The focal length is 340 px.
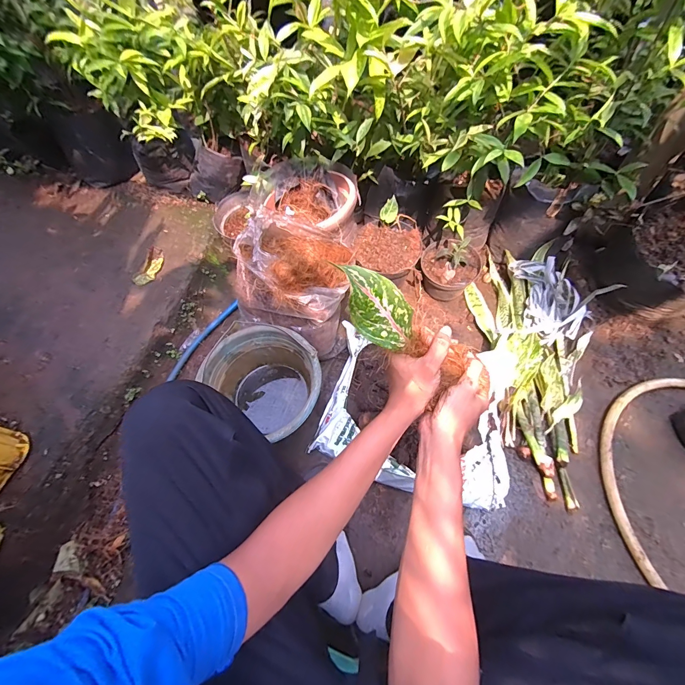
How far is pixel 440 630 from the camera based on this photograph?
0.327m

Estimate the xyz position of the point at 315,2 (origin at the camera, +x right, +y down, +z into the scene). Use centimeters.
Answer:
(-5.4, -68.6, 68.6)

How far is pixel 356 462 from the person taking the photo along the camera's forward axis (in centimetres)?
41.8

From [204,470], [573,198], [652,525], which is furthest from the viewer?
[573,198]

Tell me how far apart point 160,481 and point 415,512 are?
0.309 metres

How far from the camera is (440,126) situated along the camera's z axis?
71.5 cm

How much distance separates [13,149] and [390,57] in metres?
1.338

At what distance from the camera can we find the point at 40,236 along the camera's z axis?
3.489 ft

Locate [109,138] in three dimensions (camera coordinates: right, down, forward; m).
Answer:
(-0.707, -0.621, 1.032)

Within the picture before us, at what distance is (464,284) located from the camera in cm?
82.2

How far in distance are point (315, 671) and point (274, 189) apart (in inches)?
35.27

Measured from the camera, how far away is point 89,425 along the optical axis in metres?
0.811

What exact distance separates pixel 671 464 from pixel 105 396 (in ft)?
4.164

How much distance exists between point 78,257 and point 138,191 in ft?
0.953

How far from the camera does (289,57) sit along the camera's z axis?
68.7 cm

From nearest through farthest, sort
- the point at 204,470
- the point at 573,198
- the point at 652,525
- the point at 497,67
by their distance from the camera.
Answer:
the point at 204,470
the point at 497,67
the point at 652,525
the point at 573,198

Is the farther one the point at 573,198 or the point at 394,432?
the point at 573,198

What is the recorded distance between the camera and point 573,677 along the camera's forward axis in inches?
11.67

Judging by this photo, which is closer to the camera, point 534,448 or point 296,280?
point 296,280

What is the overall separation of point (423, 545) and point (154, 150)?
1179mm

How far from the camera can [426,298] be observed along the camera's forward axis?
91.6cm

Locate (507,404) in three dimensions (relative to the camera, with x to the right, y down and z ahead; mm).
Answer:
(352, 131, 724)

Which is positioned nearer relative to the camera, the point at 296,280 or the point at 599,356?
the point at 296,280
